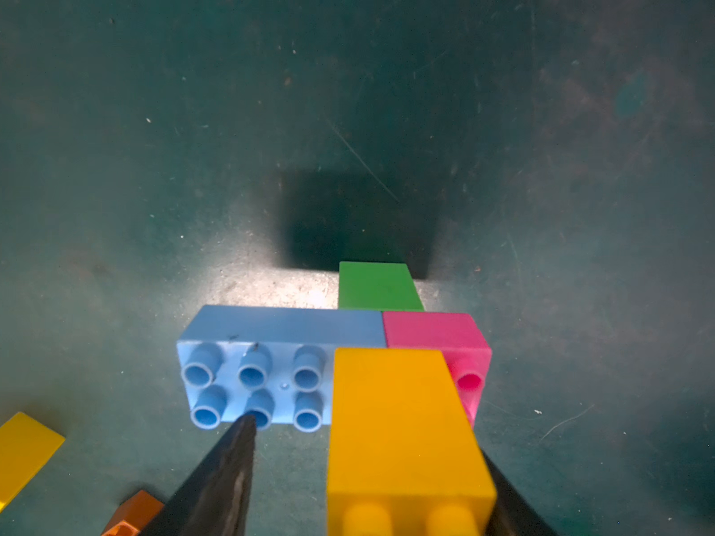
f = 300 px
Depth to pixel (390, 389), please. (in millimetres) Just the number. 72
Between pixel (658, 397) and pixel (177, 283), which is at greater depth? pixel (658, 397)
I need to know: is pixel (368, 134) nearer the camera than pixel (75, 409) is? Yep.
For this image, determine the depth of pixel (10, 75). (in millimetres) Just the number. 114
